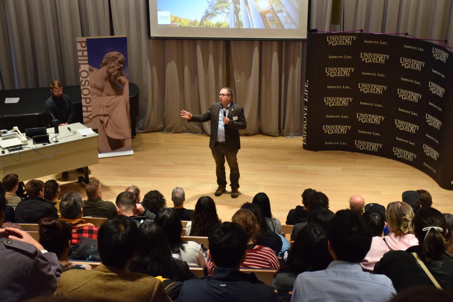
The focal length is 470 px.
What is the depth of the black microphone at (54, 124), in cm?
626.2
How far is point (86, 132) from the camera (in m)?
6.477
